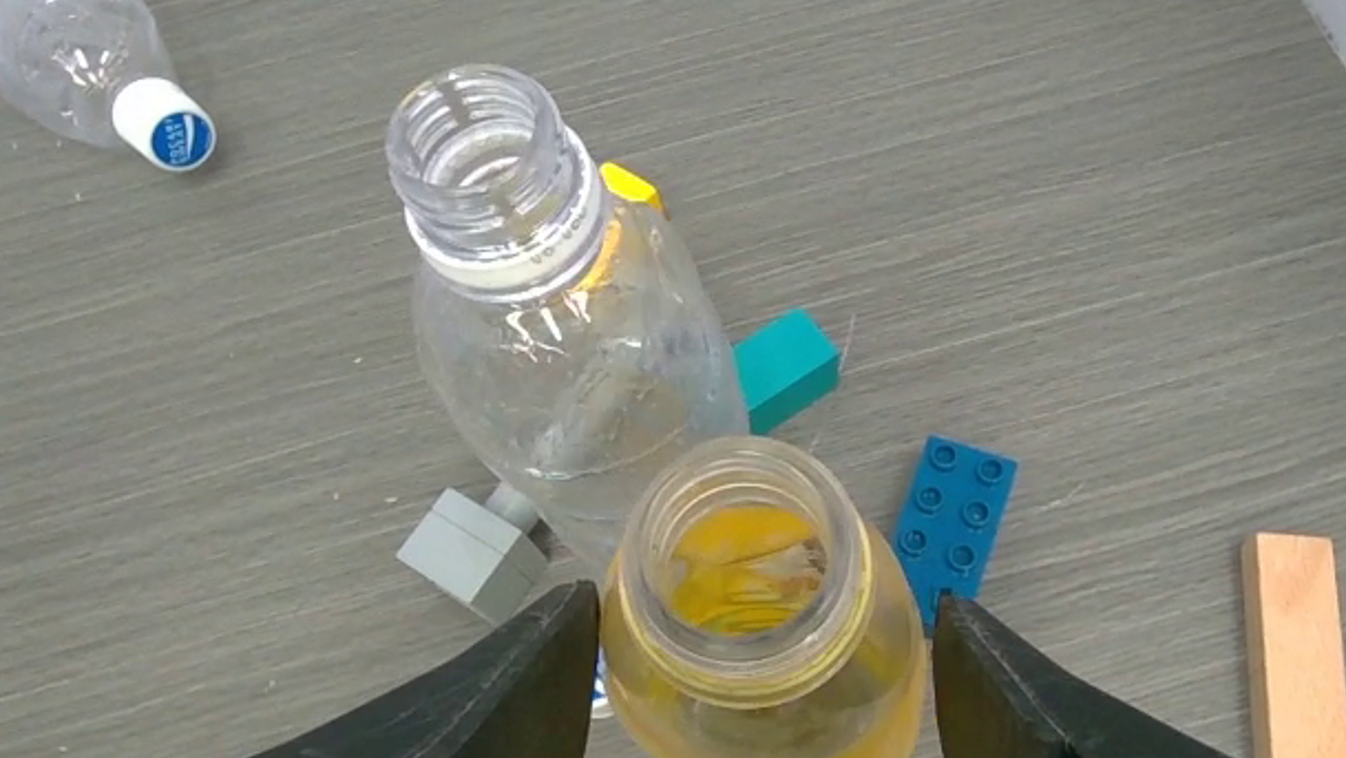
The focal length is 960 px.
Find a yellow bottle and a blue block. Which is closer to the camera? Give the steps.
Yellow bottle: pixel (743, 714), depth ~ 14.0 cm
Blue block: pixel (964, 476), depth ~ 31.9 cm
Compare the depths: 14.0 < 31.9
Closer: yellow bottle
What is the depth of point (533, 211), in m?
0.147
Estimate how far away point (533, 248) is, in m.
0.148
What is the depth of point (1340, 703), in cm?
28.9
